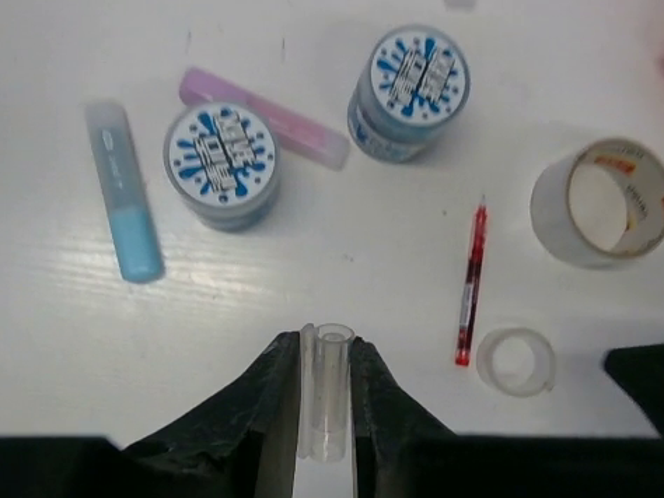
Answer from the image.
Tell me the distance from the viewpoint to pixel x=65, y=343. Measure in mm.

Roughly 351 mm.

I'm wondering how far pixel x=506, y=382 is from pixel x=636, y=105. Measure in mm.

Roughly 240 mm.

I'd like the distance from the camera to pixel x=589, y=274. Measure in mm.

Roughly 406 mm.

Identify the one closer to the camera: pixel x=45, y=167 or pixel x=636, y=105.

Pixel x=45, y=167.

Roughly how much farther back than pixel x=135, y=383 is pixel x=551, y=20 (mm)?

Roughly 73 mm.

